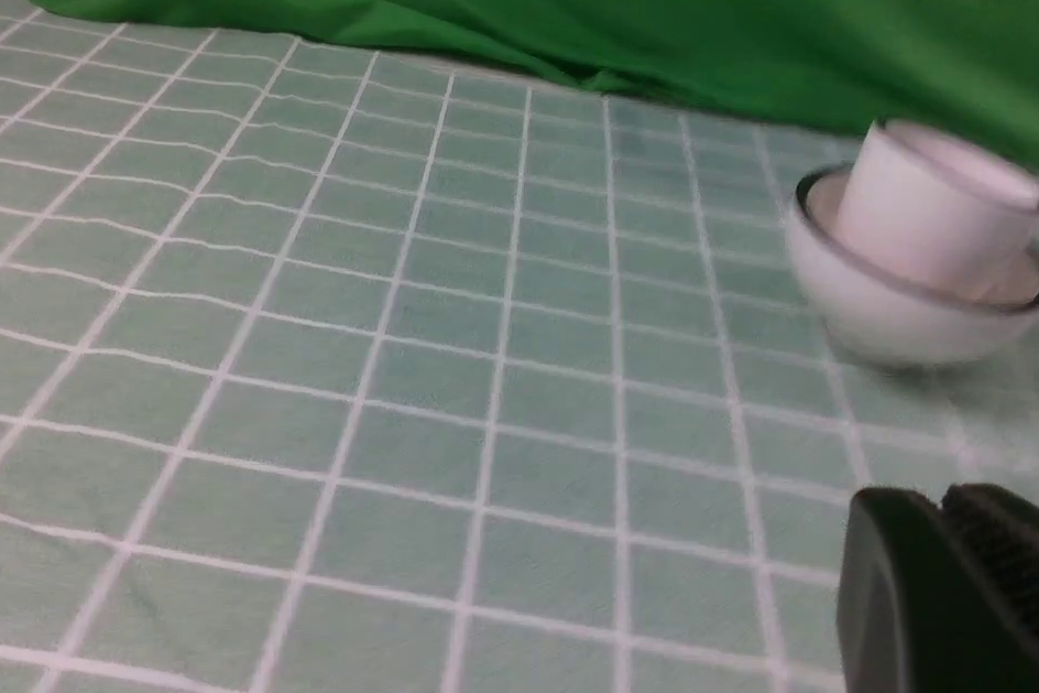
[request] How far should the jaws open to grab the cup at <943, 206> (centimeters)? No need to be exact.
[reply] approximately 7 centimeters
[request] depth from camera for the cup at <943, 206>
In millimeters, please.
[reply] approximately 386 millimeters
